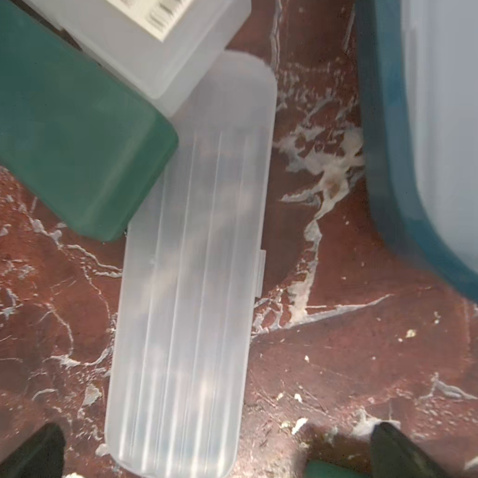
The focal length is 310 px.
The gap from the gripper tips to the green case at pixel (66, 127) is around 14.8 centimetres.
